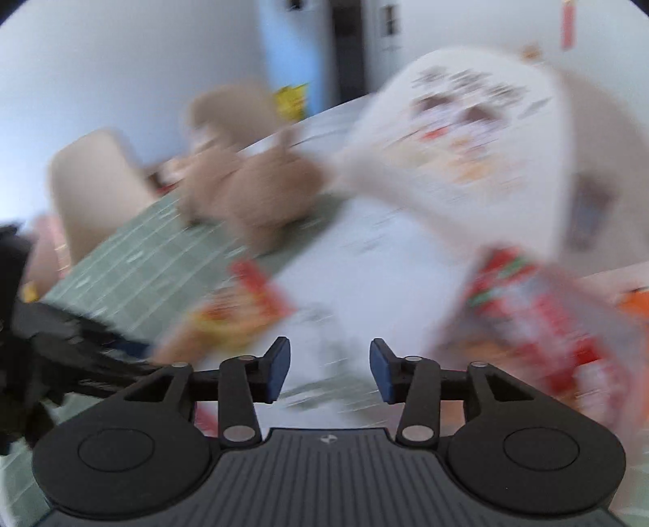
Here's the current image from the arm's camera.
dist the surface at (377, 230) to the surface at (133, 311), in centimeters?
31.7 cm
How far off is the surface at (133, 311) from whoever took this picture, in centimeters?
30.9 cm
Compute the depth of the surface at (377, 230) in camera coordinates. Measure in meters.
0.369 m
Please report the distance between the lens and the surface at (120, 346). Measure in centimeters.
22.0 cm
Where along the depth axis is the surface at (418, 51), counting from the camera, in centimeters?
134.6 cm
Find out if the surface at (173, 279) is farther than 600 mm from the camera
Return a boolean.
false
